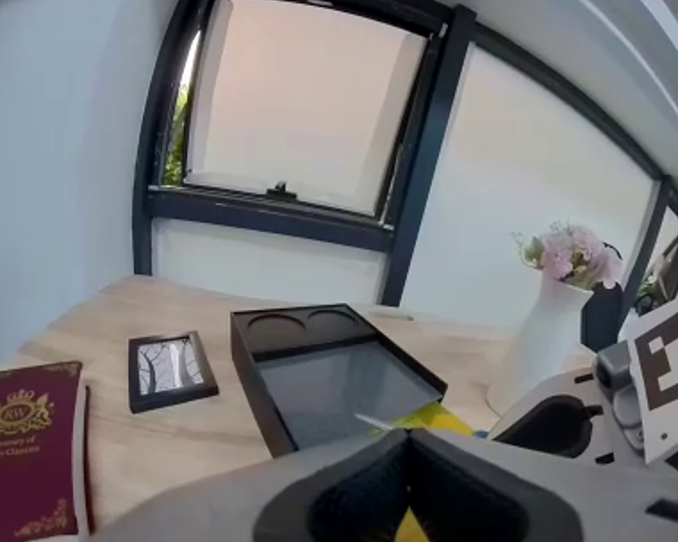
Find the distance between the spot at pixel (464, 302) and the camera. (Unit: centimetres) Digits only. 108.7
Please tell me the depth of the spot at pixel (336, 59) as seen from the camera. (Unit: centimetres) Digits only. 90.4
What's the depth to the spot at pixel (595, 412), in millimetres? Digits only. 114
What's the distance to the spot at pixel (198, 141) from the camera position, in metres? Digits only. 1.005
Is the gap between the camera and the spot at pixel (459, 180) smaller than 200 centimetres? yep
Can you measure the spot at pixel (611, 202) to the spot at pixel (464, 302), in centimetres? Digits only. 108.1
